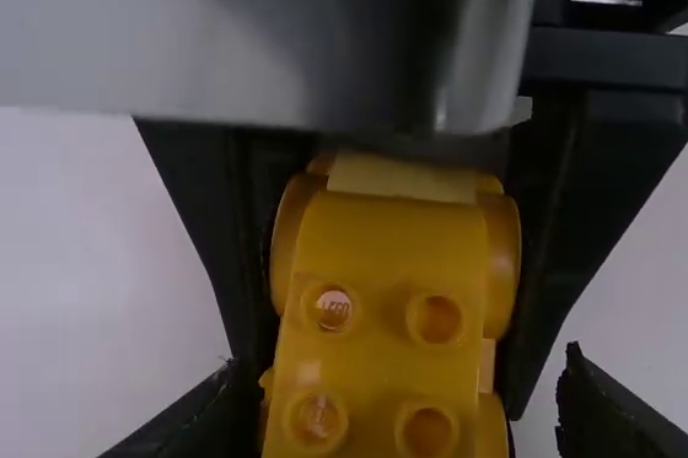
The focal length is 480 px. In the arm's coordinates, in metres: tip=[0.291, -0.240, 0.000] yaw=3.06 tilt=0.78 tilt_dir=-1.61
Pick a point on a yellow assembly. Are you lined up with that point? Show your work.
Yellow assembly: at (382, 280)
Spot straight below the gripper: (406, 383)
Gap right in the picture ≈ -0.003 m
Gap up in the picture ≈ 0.017 m
Picture right, in the arm's axes = (cos(yaw), sin(yaw)) = (cos(3.06), sin(3.06)) = (-0.997, 0.082)
Picture up, in the arm's axes = (-sin(yaw), cos(yaw)) = (-0.082, -0.997)
Move = gap right · picture right + gap up · picture up = -0.003 · (-0.997, 0.082) + 0.017 · (-0.082, -0.997) = (0.002, -0.017) m
New position = tip + move = (0.291, -0.240) + (0.002, -0.017) = (0.293, -0.257) m
Length of the move = √(0.002² + (-0.017)²) = 0.017 m
Lined up (within 0.02 m)? 0.017 < 0.02, so yes
